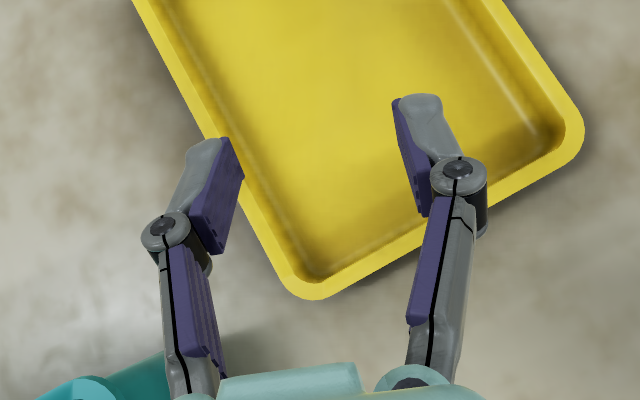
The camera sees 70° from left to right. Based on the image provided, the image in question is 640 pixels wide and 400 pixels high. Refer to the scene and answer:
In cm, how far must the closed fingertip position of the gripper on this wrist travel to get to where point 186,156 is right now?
3.7

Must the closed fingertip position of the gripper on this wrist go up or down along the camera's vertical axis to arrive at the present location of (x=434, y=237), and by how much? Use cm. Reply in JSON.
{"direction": "down", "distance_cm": 1.7}

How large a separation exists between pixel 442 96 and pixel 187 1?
0.140 metres

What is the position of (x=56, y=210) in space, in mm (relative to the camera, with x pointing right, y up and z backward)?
(-140, -6, -246)

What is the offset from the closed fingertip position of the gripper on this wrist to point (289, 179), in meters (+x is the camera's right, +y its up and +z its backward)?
(-0.013, 0.000, -0.093)

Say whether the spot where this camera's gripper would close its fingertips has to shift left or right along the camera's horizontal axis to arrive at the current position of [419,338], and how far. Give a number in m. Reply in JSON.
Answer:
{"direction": "right", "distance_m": 0.018}

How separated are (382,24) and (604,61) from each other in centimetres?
10.0

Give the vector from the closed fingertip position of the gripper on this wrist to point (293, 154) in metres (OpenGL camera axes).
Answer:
(-0.011, 0.012, -0.094)

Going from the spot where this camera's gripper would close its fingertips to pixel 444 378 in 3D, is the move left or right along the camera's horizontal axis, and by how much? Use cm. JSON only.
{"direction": "right", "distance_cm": 1.9}

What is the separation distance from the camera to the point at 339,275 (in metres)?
0.192

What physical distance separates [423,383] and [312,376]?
1.5cm

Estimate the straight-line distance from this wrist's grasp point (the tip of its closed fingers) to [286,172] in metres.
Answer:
0.095

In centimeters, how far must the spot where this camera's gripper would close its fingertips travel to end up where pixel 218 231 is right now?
3.2

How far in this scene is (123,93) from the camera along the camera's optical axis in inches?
9.64

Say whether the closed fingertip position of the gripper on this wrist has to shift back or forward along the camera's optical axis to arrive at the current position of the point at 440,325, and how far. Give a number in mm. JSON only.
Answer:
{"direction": "back", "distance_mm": 55}

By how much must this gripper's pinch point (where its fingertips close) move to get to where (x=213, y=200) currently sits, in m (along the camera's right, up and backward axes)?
(-0.025, -0.010, 0.011)

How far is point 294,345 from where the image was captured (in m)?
0.217

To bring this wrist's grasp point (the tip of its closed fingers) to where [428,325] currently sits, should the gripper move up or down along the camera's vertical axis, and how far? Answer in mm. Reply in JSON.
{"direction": "down", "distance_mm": 30}

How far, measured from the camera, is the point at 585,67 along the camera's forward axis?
20.6cm

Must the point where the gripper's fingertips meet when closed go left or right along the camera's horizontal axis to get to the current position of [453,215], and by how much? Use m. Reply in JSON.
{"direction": "right", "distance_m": 0.028}
